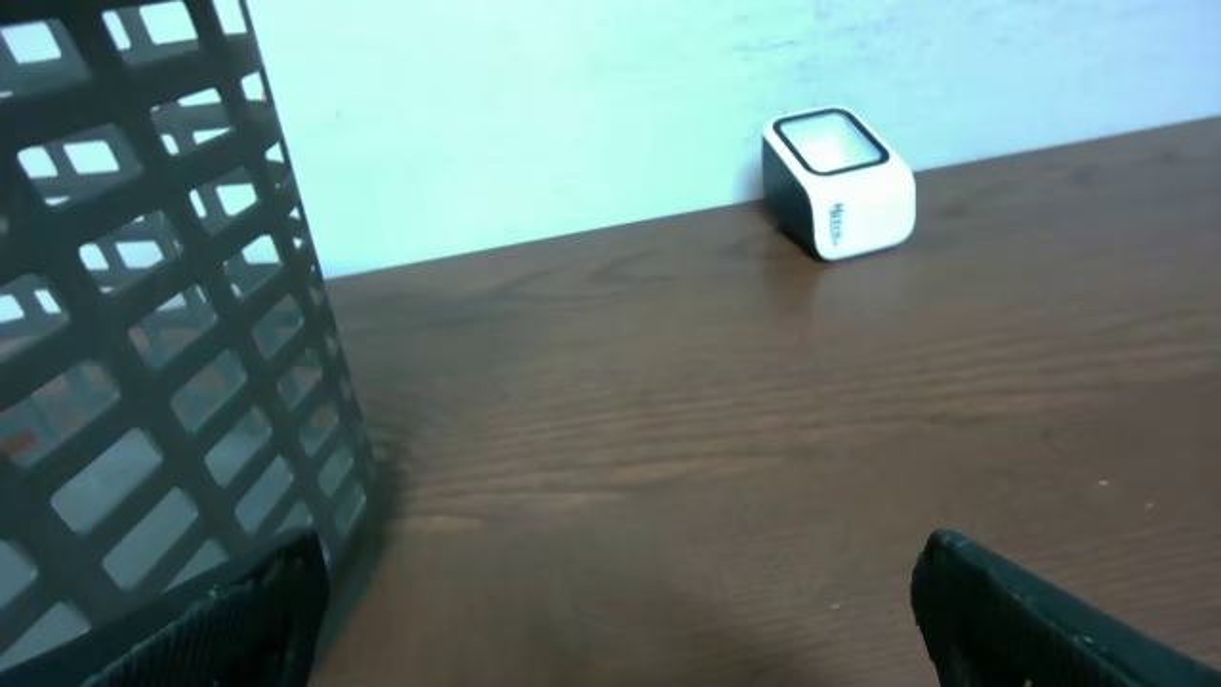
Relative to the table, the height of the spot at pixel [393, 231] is 3 cm.
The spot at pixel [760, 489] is 0 cm above the table.
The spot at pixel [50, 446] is 16 cm above the table.
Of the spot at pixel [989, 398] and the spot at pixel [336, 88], the spot at pixel [989, 398] is lower.
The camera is 24 cm above the table.
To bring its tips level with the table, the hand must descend 16 cm.
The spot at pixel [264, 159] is 19 cm above the table.
